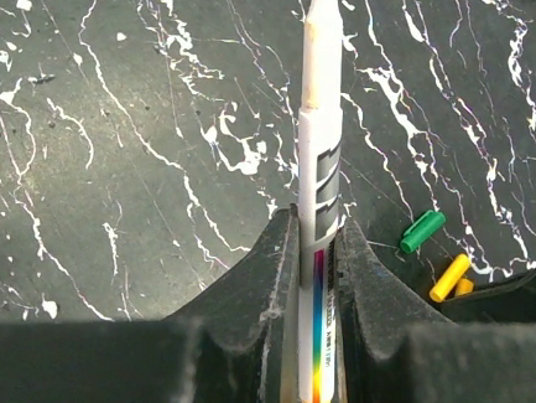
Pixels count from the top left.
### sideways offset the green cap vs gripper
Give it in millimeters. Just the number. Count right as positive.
80

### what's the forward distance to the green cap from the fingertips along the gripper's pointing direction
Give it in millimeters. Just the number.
138

